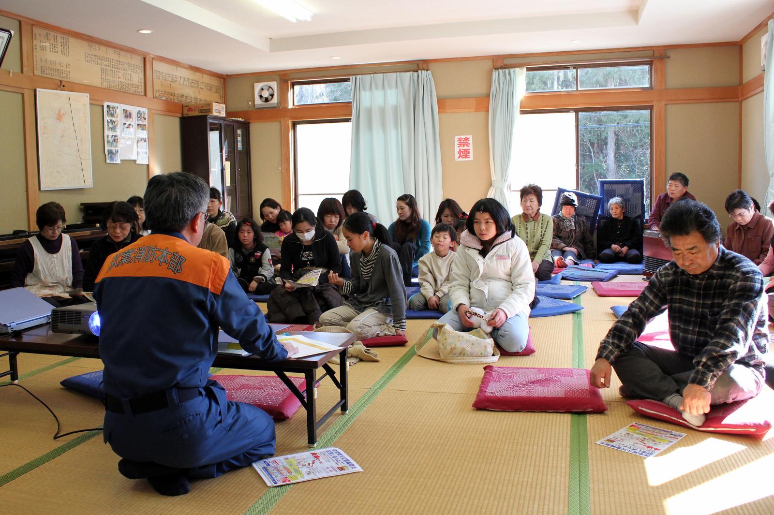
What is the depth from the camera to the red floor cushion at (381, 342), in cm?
392.4
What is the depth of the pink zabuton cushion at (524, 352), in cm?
366.2
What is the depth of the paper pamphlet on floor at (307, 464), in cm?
225.2
